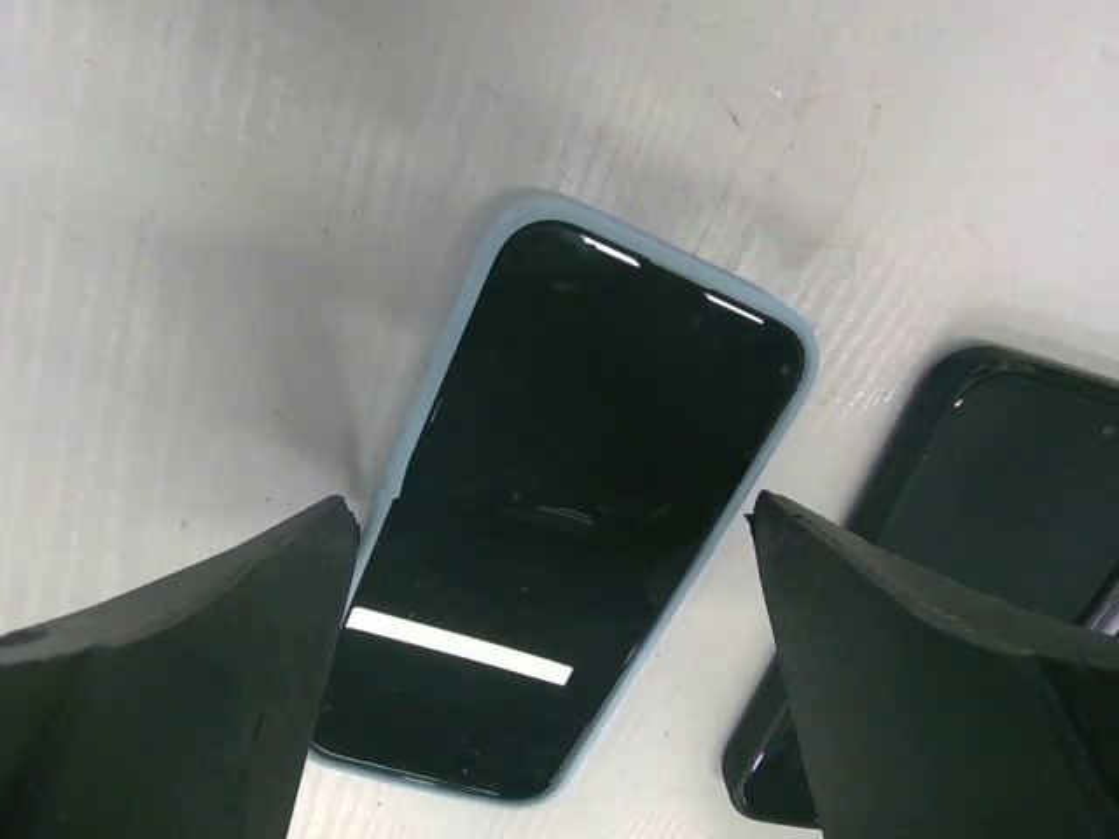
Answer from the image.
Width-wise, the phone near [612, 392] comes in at 8 cm.
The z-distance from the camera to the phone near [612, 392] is 14 cm.
